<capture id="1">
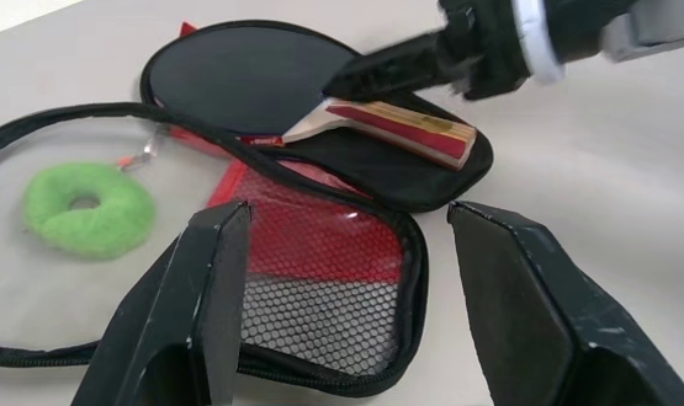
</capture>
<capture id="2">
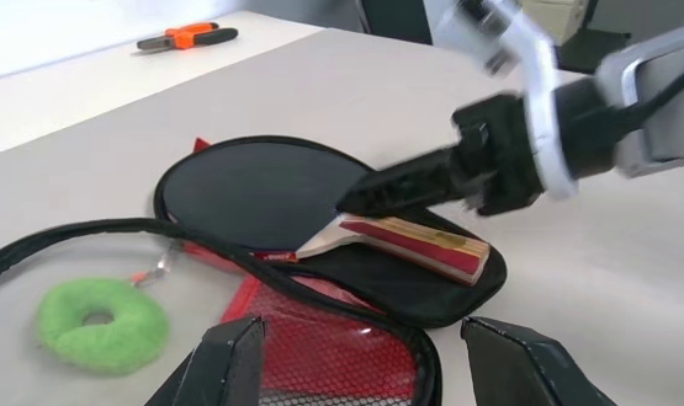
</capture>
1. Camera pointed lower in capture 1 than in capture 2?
yes
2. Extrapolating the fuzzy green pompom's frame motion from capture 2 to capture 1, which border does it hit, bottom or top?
top
